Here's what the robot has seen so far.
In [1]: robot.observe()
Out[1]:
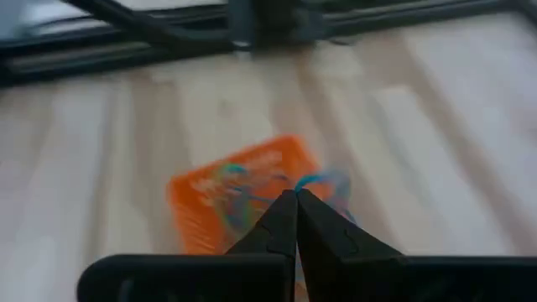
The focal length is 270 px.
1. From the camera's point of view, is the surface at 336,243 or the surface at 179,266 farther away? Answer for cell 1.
The surface at 336,243
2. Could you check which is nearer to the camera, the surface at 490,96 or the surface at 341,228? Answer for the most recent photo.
The surface at 341,228
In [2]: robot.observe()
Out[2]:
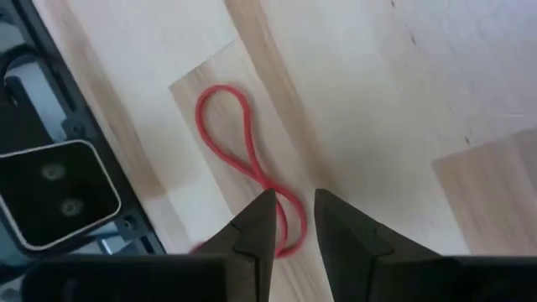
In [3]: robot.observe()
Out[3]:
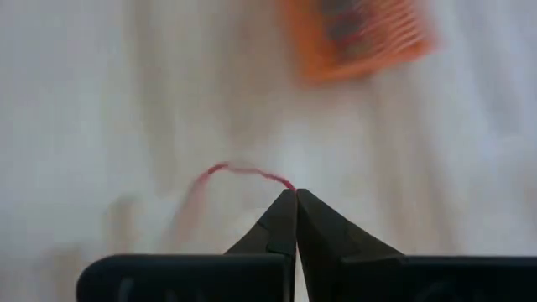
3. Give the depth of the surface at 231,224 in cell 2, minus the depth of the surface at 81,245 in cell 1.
-16.3 centimeters
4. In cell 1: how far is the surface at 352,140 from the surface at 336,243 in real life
24.0 centimeters
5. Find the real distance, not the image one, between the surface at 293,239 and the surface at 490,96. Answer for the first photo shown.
37.2 centimeters
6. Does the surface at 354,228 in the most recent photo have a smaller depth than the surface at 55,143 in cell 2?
Yes
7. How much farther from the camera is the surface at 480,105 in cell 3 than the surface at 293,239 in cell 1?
23.1 centimeters
